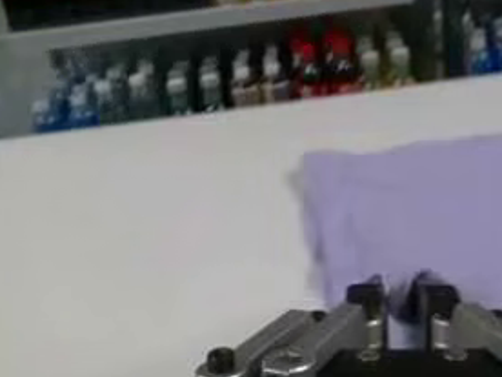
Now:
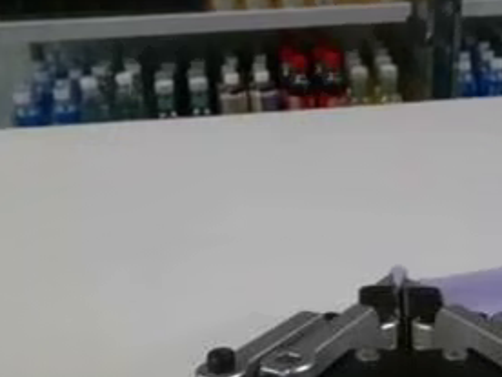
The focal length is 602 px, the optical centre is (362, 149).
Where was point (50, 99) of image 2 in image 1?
[67, 105]
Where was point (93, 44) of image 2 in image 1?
[107, 48]
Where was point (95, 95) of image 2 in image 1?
[109, 98]
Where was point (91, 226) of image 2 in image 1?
[46, 238]
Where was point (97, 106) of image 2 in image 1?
[112, 109]
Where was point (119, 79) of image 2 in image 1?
[132, 80]
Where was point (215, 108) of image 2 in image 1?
[228, 102]
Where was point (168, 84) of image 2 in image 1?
[180, 82]
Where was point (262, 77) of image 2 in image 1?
[273, 69]
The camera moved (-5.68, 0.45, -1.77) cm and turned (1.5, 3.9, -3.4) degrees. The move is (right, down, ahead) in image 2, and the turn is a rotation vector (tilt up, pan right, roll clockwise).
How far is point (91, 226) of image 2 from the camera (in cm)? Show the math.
In image 1: (46, 238)
Lens distortion: small
Corrected for the turn = (46, 238) rotated by (-1.5, -3.9, 3.4) degrees = (-15, 237)
Parallax in x = -15 − 91 = -106 px
Pixels from centre = -15 − 362 = -377 px
Depth = (focal length × move right − pixels from centre × move ahead) / parallax = (602 × (-5.68) − (-377) × (-1.77)) / (-106) = (-3419.36 − 667.29) / (-106) = -4086.65 / (-106) = 38.6 cm
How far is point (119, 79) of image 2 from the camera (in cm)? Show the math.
In image 1: (132, 80)
Lens distortion: small
Corrected for the turn = (132, 80) rotated by (-1.5, -3.9, 3.4) degrees = (89, 79)
Parallax in x = 89 − 119 = -30 px
Pixels from centre = 89 − 362 = -273 px
Depth = (focal length × move right − pixels from centre × move ahead) / parallax = (602 × (-5.68) − (-273) × (-1.77)) / (-30) = (-3419.36 − 483.21) / (-30) = -3902.57 / (-30) = 130.1 cm
